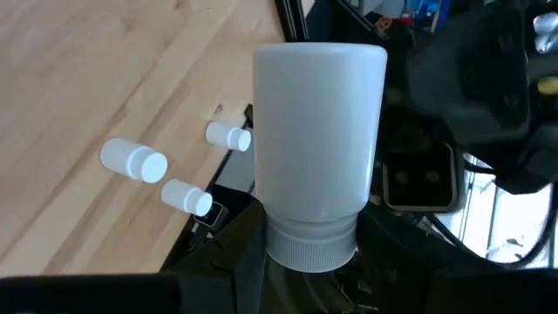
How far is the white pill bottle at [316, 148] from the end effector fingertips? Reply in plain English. Straight-line range from the fingertips to the white pill bottle at [316, 148]: 0.037m.
